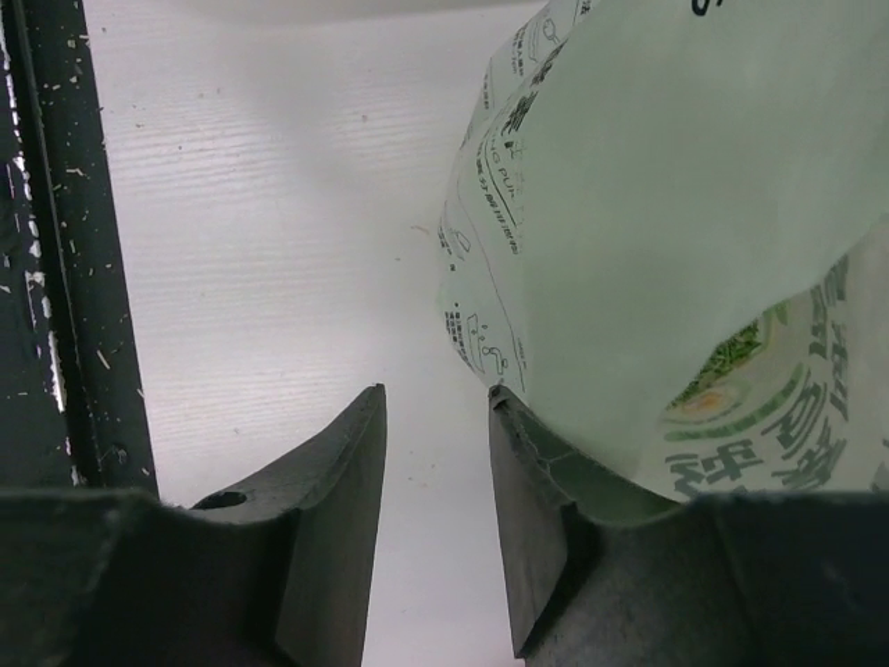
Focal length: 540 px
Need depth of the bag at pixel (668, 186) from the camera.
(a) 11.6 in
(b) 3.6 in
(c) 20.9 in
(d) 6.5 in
b
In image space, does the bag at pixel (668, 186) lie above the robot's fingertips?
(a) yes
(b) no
a
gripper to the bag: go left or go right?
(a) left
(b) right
b
